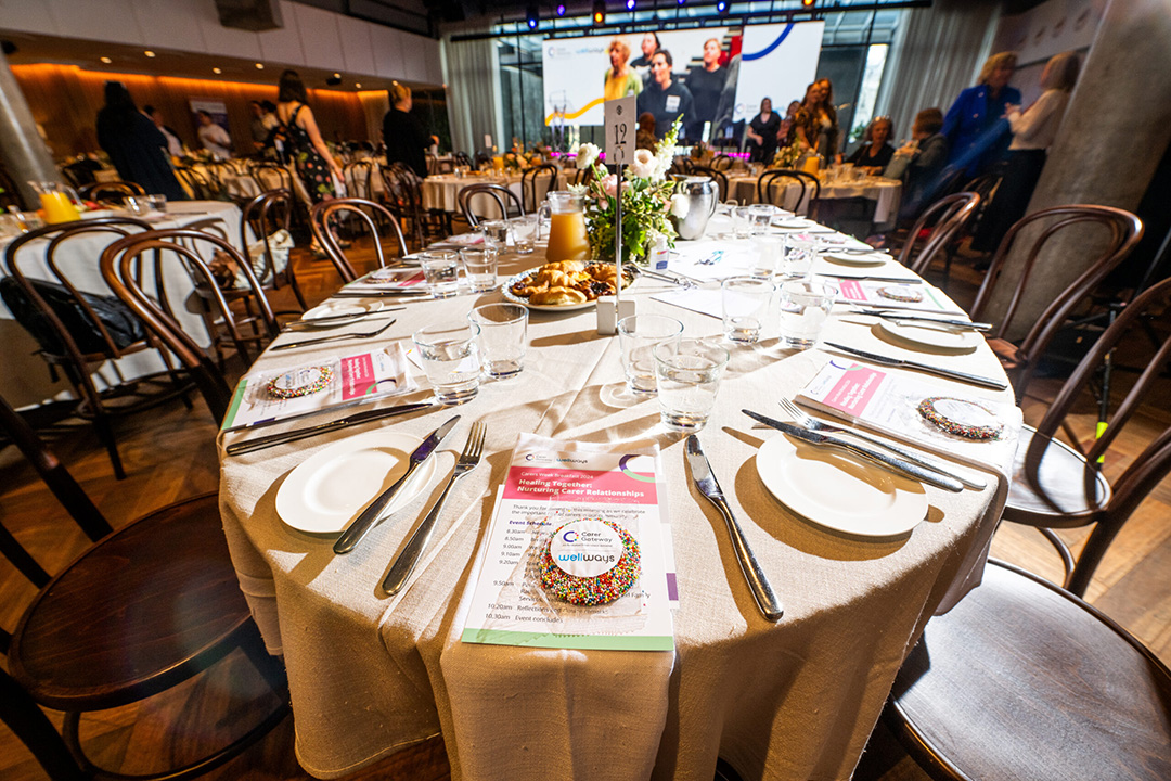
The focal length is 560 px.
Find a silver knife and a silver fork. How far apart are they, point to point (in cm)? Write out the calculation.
Silver knife: pixel (864, 452), depth ≈ 48.8 cm
Silver fork: pixel (880, 443), depth ≈ 51.9 cm
Gap across the image ≈ 3.1 cm
Depth gap = 51.9 − 48.8 = 3.1 cm
Straight-line distance = √(gap across the image² + depth gap²) = √(3.1² + 3.1²) = 4.4 cm
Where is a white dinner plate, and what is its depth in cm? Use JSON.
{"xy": [839, 489], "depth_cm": 45.9}
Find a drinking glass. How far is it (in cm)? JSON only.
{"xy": [687, 381], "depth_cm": 53.1}
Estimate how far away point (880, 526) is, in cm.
41.9
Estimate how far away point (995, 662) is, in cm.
57.7
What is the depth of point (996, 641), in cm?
59.5
